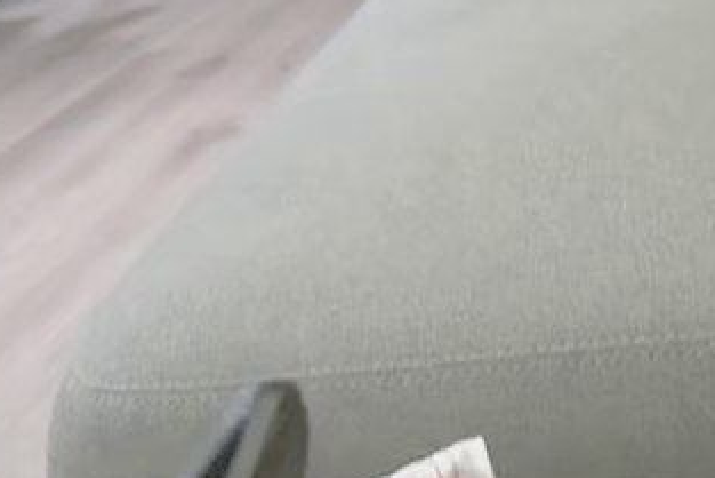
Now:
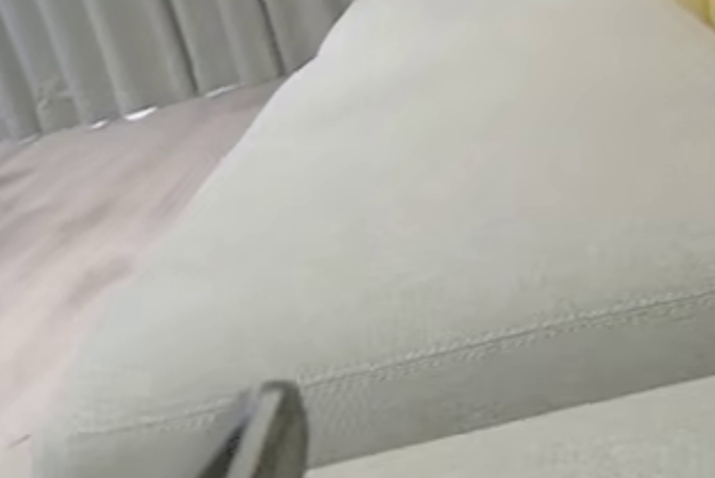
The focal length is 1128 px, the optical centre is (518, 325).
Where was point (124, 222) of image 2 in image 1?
[239, 77]
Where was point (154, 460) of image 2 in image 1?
[169, 434]
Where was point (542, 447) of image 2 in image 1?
out of view
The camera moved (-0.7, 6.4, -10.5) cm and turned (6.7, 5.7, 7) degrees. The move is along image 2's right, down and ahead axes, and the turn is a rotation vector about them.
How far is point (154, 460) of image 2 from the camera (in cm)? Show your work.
Same point in image 1: (169, 434)
Lens distortion: small
Corrected for the turn = (169, 434) rotated by (-6.7, -5.7, -7) degrees = (58, 627)
Parallax in y = 627 - 460 = 167 px
Pixels from centre = 627 - 325 = 302 px
Depth = (focal length * move down - pixels from centre * move ahead) / parallax = (1128 * 6.4 - 302 * (-10.5)) / 167 = (7219.2 - (-3171)) / 167 = 10390.2 / 167 = 62.2 cm
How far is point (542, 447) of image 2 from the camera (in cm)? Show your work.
Same point in image 1: out of view, so can't triangulate
Estimated depth: about 41.9 cm
